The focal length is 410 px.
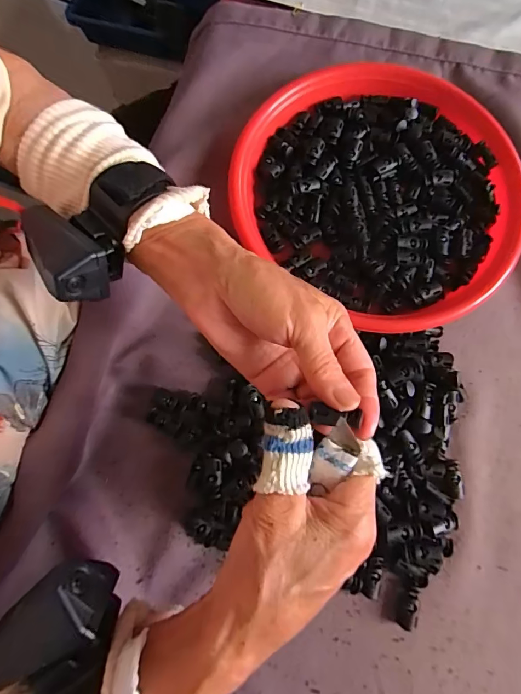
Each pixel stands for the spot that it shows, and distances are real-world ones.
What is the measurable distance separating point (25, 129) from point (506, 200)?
1.237 ft

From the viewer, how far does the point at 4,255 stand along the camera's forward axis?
32.2 centimetres

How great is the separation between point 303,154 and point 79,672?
0.37 metres

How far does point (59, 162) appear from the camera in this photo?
0.26 m

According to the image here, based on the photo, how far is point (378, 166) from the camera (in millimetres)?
344

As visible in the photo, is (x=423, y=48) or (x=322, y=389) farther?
(x=423, y=48)

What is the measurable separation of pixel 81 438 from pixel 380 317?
0.775ft

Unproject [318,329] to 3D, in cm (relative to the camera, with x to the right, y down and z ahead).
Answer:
(3.3, -1.2, 21.7)

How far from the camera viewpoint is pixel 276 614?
0.653 feet

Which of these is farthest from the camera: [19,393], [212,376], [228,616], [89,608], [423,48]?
[423,48]

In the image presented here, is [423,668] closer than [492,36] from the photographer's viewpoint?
Yes

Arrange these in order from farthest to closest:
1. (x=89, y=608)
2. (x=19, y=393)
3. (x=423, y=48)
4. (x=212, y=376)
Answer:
(x=423, y=48), (x=212, y=376), (x=19, y=393), (x=89, y=608)

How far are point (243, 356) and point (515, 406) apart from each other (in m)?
0.24

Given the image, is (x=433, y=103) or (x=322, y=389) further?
(x=433, y=103)

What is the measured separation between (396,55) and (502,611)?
0.51 metres

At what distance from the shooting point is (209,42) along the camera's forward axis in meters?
0.40

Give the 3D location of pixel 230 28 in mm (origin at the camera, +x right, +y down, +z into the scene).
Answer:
(-29, -334, 396)

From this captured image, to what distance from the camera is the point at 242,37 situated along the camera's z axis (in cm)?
39.4

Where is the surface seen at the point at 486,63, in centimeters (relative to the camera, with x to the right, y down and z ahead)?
(23.6, -29.6, 36.8)

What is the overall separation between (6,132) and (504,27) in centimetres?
49.4

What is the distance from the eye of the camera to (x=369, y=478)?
0.715 ft

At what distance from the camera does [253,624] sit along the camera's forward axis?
0.20 meters

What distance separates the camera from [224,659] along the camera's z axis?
0.20 m
